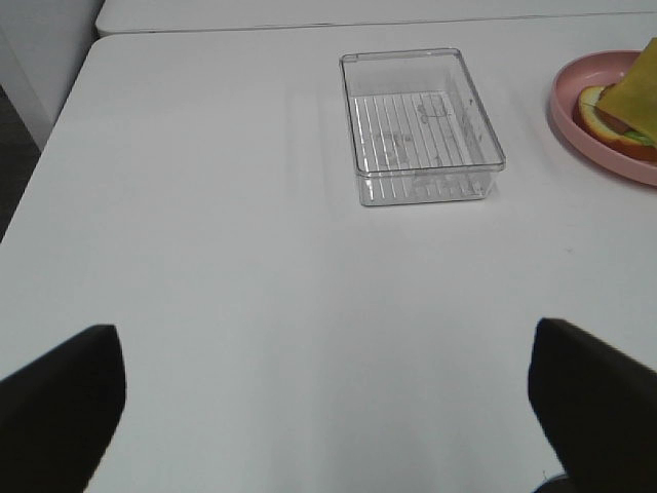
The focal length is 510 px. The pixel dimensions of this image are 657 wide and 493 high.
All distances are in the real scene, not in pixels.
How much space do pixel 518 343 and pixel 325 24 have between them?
1.635 ft

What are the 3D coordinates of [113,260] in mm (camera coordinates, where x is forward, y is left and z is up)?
(442, 185, -31)

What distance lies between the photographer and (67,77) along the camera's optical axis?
609mm

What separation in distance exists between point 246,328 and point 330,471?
122 millimetres

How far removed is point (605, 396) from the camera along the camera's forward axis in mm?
94

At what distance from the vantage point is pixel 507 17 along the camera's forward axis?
700 mm

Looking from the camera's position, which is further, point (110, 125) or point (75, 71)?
point (75, 71)

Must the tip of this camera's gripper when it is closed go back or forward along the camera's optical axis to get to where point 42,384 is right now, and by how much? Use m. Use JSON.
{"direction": "back", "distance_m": 0.032}

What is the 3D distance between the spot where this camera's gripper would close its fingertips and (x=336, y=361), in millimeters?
267

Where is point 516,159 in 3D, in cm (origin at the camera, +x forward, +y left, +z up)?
(51.7, -19.4, 6.5)

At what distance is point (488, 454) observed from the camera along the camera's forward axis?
13.18 inches

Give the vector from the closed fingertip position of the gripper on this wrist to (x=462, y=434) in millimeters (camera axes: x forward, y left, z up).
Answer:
(222, -91, -110)

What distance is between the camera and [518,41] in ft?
2.168

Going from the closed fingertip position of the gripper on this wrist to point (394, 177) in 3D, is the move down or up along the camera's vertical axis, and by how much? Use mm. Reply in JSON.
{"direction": "up", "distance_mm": 74}

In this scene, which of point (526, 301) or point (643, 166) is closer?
point (526, 301)

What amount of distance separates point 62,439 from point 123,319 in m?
0.331

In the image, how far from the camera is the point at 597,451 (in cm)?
9.6

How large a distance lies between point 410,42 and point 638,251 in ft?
1.235

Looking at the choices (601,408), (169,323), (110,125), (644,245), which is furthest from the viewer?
(110,125)

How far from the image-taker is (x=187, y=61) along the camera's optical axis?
64.0 centimetres

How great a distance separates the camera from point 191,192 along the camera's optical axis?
494mm

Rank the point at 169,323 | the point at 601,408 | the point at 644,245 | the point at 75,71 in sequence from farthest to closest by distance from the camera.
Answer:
the point at 75,71
the point at 644,245
the point at 169,323
the point at 601,408

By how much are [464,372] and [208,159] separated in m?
0.321

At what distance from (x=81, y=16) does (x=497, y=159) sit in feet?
1.816

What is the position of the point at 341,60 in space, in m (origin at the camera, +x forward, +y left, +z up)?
(0.556, -0.016, 0.180)

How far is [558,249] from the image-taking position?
0.443 m
